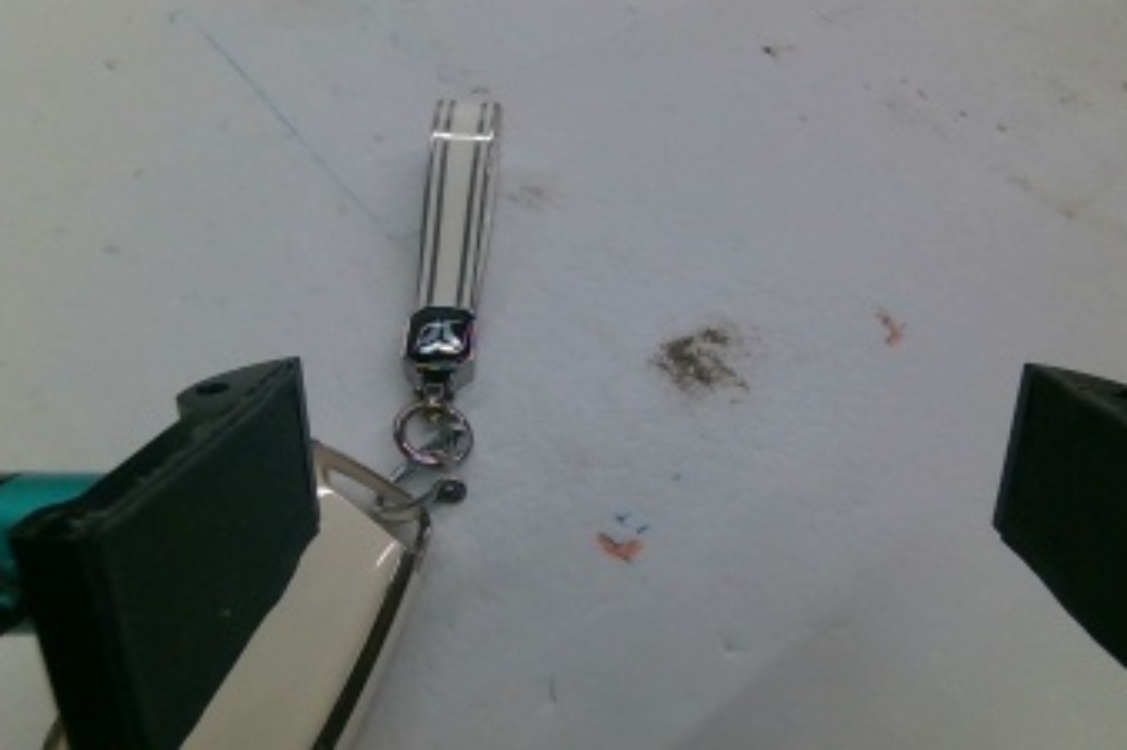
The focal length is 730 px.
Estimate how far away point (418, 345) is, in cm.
16.7
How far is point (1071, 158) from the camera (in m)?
0.25
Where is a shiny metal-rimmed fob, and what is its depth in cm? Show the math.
Position in the image: (461, 161)
Edge pixels: (417, 288), (477, 294)
Size in pixels = √((477 - 417)² + (294 - 288)²) = 60 px
Physical size ≈ 1.5 cm
Distance from the camera = focal length · physical size / size in pixels = 730 · 1.5 / 60 = 18.2 cm
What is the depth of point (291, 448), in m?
0.09
